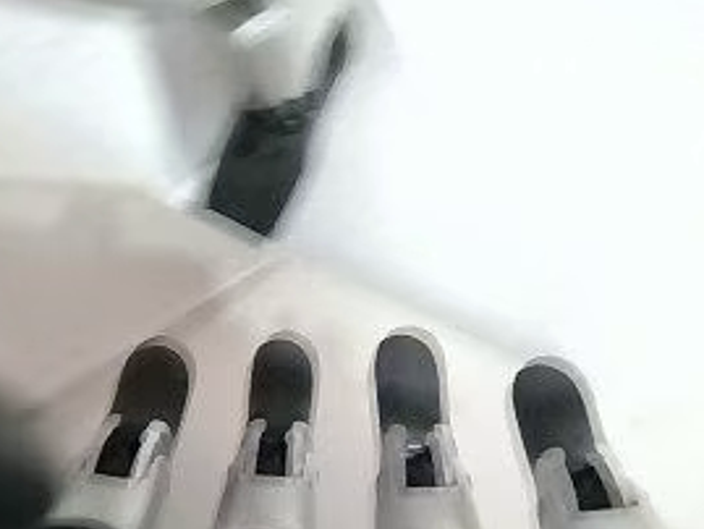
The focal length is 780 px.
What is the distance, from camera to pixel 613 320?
1.942ft

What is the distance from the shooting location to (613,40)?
58.6 cm

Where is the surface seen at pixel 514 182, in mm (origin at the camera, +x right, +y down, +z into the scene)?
(118, -59, 597)

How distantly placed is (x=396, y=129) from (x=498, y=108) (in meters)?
0.07

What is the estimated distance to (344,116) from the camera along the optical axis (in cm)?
60.3

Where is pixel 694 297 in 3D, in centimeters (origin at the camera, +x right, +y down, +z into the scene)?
(24.8, 2.6, 58.9)

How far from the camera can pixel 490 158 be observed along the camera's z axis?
0.60 m

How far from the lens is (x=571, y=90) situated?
59.0 centimetres

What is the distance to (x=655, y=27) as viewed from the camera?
58.3 cm

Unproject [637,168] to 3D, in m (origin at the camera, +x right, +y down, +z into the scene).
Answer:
(0.203, -0.066, 0.591)

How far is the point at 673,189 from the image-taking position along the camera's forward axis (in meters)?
0.59

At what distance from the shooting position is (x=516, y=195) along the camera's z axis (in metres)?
0.60

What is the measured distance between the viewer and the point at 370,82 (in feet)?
1.97
